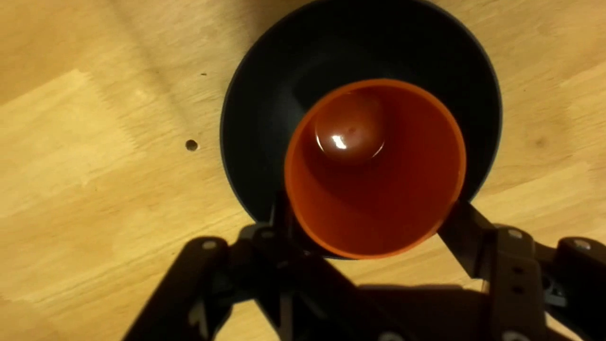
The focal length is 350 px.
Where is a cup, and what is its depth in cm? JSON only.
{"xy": [378, 189], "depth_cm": 20.1}
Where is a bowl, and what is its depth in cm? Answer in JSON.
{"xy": [265, 109], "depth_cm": 24.2}
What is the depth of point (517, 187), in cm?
29.9
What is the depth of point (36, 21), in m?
0.236
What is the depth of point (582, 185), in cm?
30.1
